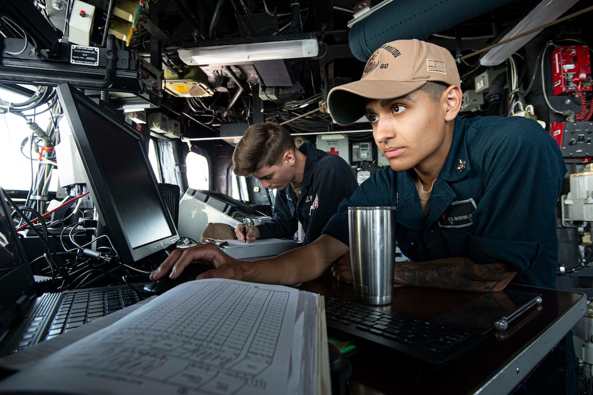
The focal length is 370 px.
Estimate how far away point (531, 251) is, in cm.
66.1
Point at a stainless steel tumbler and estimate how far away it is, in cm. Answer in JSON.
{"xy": [372, 252], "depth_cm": 57.9}
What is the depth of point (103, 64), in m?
0.950
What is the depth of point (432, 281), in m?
0.696
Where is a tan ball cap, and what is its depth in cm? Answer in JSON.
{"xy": [392, 77], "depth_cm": 74.7}
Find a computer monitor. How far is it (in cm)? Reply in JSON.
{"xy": [118, 178], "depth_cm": 77.2}
